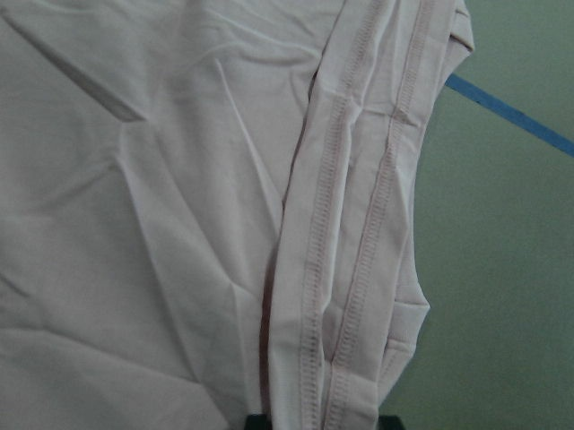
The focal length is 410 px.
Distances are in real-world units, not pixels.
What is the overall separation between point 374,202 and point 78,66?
14.1 centimetres

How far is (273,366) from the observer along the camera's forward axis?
0.538 ft

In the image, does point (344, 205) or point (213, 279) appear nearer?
point (213, 279)

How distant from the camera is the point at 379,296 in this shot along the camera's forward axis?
7.19 inches

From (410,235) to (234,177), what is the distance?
0.089 metres

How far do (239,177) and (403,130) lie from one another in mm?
90

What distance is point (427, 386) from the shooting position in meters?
0.184

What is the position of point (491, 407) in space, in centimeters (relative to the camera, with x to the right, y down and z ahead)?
(9.4, 8.9, 19.0)

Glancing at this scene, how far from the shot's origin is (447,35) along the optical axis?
235mm

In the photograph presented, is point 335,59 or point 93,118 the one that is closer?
point 93,118

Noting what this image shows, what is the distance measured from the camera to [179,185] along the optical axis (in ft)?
0.562

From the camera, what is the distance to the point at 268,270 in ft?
0.567

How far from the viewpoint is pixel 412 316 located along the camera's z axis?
7.35 inches

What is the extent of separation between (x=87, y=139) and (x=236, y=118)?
6.2 centimetres

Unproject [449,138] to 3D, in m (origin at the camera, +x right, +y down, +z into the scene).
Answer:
(0.087, -0.040, 0.222)

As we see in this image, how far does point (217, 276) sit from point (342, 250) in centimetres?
5.6

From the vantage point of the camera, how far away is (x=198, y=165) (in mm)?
176

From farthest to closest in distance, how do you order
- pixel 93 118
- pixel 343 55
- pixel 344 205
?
pixel 343 55 > pixel 344 205 > pixel 93 118

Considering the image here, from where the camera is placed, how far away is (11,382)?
139 millimetres

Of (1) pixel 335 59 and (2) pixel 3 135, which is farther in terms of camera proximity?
(1) pixel 335 59

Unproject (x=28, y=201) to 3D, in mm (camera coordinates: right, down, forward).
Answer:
(-97, -5, 154)

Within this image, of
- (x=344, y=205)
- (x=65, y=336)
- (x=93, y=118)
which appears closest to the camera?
(x=65, y=336)

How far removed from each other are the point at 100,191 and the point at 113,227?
0.015 metres
